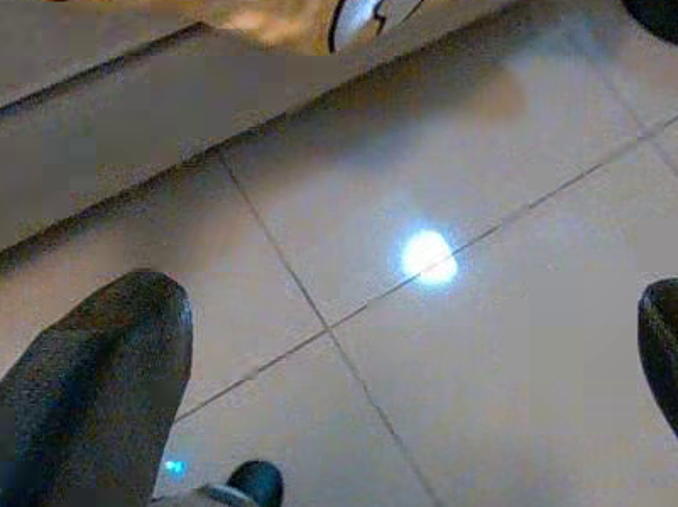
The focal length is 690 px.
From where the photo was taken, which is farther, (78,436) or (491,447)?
(491,447)

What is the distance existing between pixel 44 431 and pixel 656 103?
1000mm

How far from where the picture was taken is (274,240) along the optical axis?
0.81 metres

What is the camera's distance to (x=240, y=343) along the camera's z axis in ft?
2.53

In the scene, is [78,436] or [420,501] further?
[420,501]

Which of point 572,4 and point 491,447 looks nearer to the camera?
point 491,447

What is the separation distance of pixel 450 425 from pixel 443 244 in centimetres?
21.0

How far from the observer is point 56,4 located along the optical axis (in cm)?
47.3

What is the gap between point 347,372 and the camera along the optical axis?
77.5 cm

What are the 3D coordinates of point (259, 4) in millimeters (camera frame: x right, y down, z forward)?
(-58, -183, 508)

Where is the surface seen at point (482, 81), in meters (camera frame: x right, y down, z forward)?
(0.190, -0.226, 0.903)

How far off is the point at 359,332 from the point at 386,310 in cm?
4.1

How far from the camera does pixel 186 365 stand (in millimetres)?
105

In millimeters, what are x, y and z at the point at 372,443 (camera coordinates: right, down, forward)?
(37, 207, 758)

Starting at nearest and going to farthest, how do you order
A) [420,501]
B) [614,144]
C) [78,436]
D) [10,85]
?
[78,436] < [10,85] < [420,501] < [614,144]

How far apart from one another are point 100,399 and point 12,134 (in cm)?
56.9

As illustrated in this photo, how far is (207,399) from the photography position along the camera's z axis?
751mm

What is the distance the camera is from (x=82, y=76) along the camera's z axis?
0.56m

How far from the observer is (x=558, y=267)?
2.768 ft

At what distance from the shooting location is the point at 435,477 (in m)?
0.76

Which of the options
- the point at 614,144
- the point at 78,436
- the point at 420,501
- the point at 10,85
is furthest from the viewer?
the point at 614,144

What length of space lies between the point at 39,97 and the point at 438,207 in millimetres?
469

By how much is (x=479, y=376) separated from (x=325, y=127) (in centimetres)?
35.3
